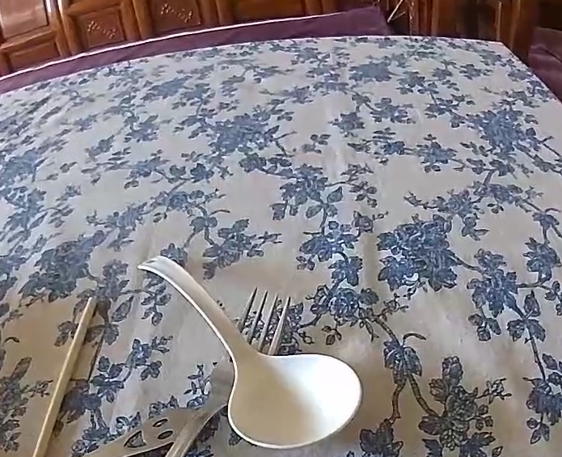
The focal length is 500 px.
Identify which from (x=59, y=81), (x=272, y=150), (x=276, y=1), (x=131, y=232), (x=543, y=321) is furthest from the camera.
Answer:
(x=276, y=1)

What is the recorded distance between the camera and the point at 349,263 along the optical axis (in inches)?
11.14

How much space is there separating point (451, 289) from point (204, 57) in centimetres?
49.6

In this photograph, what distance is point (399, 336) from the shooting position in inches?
9.44

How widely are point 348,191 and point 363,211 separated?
1.00 inches

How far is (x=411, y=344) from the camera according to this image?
23.4 centimetres

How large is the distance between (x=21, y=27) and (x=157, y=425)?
1.475 meters

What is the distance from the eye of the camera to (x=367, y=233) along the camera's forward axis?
304 millimetres

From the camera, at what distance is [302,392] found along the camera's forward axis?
0.206 metres

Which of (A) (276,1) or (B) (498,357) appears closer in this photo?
(B) (498,357)

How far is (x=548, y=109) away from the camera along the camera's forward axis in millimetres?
445

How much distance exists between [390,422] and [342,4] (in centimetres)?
119.7

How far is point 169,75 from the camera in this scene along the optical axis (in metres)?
0.596

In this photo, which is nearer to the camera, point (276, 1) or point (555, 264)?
point (555, 264)

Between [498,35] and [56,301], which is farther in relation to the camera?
[498,35]

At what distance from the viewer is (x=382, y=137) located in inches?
15.93

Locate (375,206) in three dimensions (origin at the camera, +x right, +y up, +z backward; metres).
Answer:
(0.062, 0.016, -0.327)

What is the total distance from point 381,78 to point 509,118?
0.147 meters

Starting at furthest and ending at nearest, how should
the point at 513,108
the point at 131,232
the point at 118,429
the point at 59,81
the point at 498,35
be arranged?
the point at 498,35 > the point at 59,81 > the point at 513,108 > the point at 131,232 > the point at 118,429

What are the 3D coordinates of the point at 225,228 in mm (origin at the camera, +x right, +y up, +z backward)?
(-36, 0, -324)

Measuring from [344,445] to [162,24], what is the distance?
4.253 ft

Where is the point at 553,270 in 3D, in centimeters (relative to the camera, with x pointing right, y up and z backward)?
(16.3, -1.7, -26.6)

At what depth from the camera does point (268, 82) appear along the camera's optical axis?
0.527 metres
